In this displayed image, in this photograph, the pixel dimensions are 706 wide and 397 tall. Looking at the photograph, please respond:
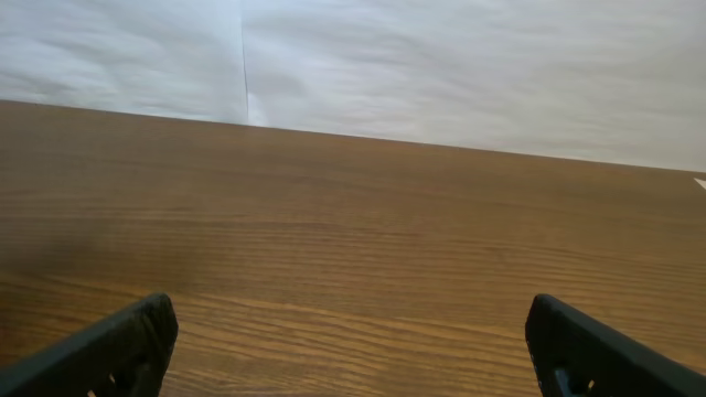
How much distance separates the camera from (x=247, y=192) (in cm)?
46.0

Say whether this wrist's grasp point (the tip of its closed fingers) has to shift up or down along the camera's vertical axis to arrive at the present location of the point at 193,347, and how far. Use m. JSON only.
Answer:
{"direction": "down", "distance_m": 0.079}

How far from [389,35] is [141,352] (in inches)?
21.51

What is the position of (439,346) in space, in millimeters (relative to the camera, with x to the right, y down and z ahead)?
(71, 117, 291)

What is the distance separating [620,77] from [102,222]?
28.61 inches

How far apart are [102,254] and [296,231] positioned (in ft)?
0.624

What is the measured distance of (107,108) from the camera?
0.650 meters

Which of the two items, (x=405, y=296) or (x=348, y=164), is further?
(x=348, y=164)

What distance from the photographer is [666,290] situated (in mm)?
367

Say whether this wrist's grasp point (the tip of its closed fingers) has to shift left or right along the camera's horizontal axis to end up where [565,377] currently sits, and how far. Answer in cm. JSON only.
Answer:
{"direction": "right", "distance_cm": 5.0}

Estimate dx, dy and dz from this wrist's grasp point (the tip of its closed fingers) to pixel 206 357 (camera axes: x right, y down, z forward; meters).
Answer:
(-0.107, 0.084, 0.165)

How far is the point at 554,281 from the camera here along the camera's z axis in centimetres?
36.6

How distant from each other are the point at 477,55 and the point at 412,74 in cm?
10.0

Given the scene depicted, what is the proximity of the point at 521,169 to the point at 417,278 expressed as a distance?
12.95 inches

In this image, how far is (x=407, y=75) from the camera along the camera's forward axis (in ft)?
1.868

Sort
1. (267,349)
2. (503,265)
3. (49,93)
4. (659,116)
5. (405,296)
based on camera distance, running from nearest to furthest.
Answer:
(267,349)
(405,296)
(503,265)
(659,116)
(49,93)

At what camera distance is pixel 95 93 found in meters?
0.636

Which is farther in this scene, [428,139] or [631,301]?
[428,139]

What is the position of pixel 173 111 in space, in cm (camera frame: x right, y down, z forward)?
(-31.7, -16.2, 64.2)

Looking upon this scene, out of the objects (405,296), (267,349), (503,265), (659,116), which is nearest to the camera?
(267,349)

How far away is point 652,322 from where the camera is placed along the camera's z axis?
32.9 centimetres

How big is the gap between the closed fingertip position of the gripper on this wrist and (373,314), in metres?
0.224

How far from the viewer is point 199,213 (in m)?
0.417

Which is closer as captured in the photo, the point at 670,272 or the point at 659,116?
the point at 670,272

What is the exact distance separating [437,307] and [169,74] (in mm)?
566

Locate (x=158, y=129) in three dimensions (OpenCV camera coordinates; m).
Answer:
(-0.321, -0.121, 0.598)

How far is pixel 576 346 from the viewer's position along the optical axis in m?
0.076
